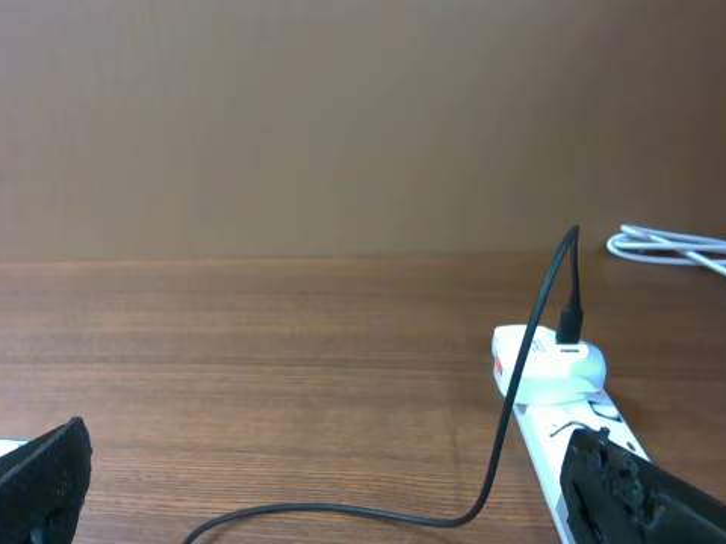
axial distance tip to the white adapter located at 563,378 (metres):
0.19
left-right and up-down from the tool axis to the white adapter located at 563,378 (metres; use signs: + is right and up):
+0.15, -0.13
